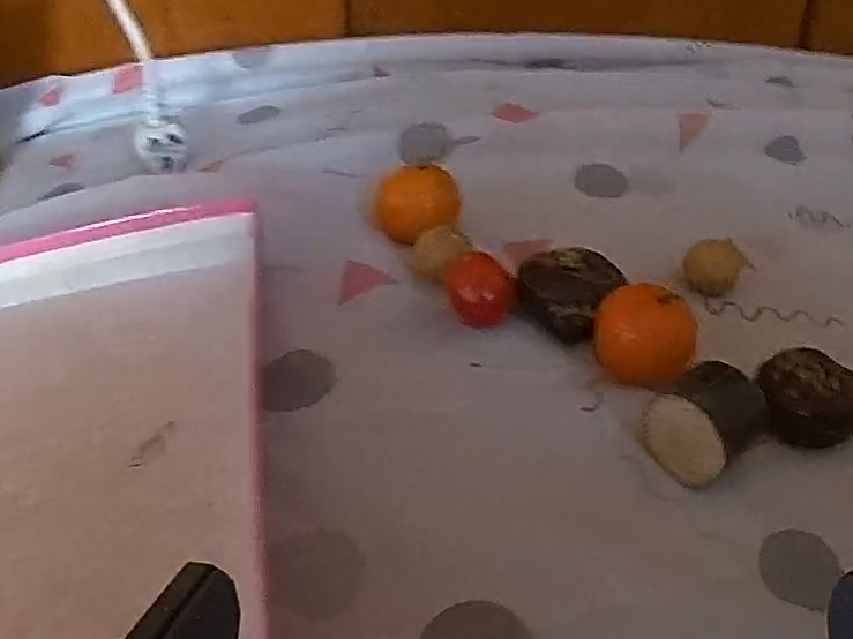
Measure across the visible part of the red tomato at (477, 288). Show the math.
Physical span ≈ 2.8 cm
Endpoints: (453, 264), (504, 316)
Apparent span = √((504 − 453)² + (316 − 264)²) = 73 px
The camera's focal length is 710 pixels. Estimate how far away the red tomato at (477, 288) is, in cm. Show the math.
Distance from the camera = focal length × physical span / apparent span = 710 × 2.8 / 73 = 27.2 cm
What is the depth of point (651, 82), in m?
0.477
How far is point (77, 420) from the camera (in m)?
0.221
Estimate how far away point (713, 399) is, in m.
0.215
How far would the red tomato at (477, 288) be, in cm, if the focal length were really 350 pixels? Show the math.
Distance from the camera = focal length × physical span / apparent span = 350 × 2.8 / 73 = 13.4 cm
